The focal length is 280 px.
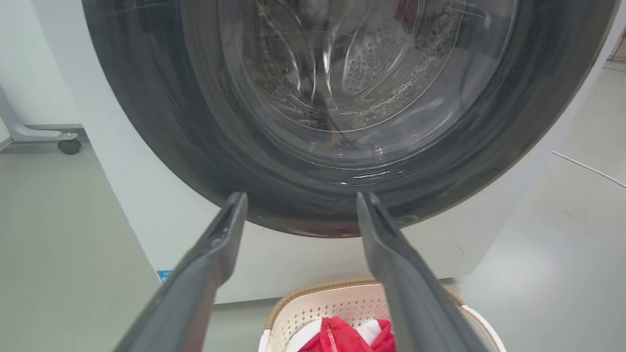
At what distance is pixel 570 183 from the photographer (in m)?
1.024

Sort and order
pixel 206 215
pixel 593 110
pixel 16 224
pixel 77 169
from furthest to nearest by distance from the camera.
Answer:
pixel 593 110 → pixel 77 169 → pixel 16 224 → pixel 206 215

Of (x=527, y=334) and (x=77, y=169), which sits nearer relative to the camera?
(x=527, y=334)

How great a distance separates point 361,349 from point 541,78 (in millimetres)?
401

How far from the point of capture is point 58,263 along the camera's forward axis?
22.48 inches

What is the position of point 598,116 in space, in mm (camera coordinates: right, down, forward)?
(1530, -320, 1464)

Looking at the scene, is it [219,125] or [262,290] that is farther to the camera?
[262,290]

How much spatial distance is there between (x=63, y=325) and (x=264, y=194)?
0.512 m

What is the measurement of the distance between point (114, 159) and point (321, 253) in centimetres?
30.9

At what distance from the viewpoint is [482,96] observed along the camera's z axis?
13.12 inches

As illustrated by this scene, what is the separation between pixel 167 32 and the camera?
220mm

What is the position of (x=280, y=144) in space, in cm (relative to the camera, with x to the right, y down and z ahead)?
(-3.7, -3.5, 31.4)

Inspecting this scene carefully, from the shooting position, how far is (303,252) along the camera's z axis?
42.3cm

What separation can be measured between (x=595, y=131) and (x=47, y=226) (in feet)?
7.280

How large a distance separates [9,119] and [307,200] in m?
1.326

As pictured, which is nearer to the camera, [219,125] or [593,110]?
[219,125]

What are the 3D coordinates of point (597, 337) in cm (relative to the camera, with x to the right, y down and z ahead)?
(59.3, 33.4, 53.4)

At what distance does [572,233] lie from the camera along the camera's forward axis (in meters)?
0.797

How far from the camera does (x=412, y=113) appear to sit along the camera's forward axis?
35.8 cm

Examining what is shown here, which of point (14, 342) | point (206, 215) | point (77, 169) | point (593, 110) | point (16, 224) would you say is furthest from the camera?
point (593, 110)

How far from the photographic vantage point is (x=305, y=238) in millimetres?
402

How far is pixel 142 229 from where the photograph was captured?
36.1 cm

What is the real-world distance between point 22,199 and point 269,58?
949mm
